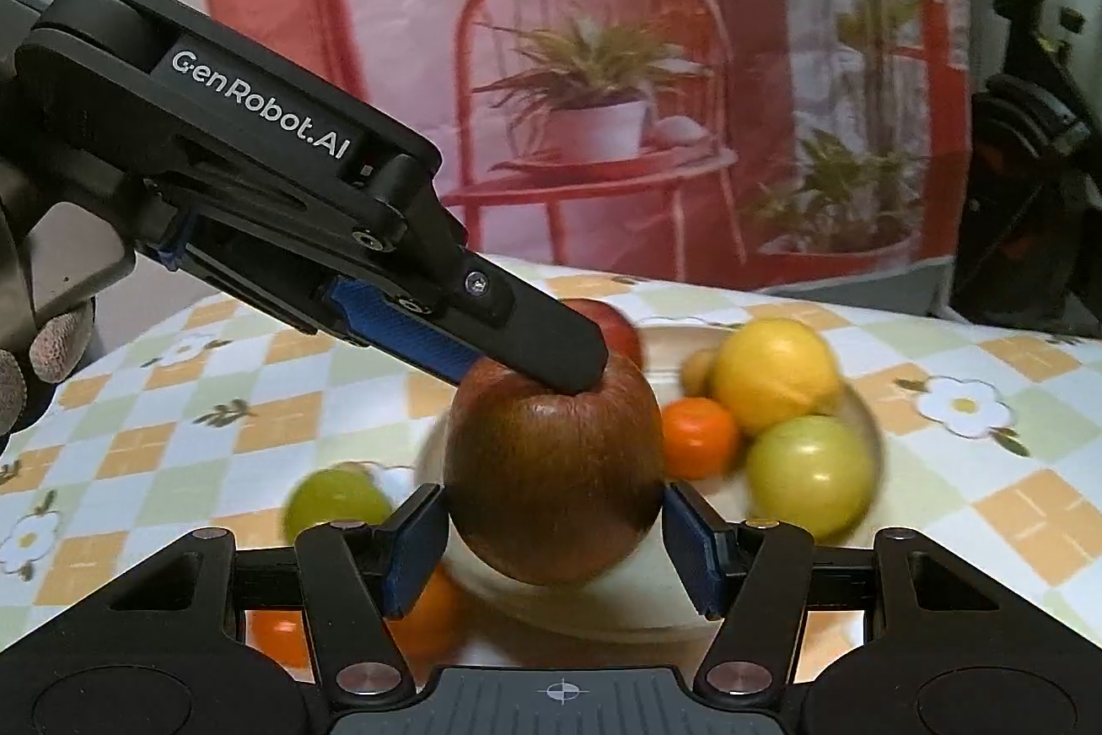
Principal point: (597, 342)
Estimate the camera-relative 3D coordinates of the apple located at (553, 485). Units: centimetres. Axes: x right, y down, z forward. (-0.1, 2.8, 12.7)
